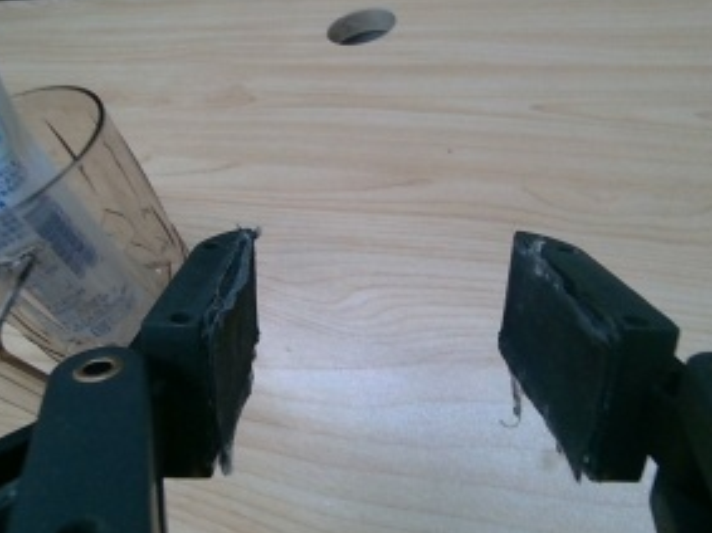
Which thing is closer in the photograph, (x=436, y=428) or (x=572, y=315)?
(x=572, y=315)

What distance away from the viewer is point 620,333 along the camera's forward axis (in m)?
0.07

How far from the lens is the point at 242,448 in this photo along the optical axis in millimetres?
202

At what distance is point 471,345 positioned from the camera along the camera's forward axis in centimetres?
21.1

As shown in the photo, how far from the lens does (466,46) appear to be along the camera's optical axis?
341 mm

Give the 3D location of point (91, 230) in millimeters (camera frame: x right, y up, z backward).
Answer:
(-89, 12, -179)

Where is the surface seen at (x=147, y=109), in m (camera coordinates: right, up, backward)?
(-0.146, 0.110, -0.373)

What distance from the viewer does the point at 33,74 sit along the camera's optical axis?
45.2cm

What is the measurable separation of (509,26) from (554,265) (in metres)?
0.30

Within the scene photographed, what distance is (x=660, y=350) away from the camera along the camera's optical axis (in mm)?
73

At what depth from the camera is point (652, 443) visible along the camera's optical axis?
0.247 ft

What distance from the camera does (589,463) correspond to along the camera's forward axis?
79 millimetres

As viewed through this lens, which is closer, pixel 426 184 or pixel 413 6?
pixel 426 184

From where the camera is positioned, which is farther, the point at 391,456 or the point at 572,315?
the point at 391,456

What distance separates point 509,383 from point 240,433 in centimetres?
10.1

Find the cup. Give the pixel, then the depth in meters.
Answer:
(41, 247), 0.168 meters

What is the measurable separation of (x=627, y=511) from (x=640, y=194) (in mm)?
134

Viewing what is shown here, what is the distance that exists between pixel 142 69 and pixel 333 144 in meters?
0.21
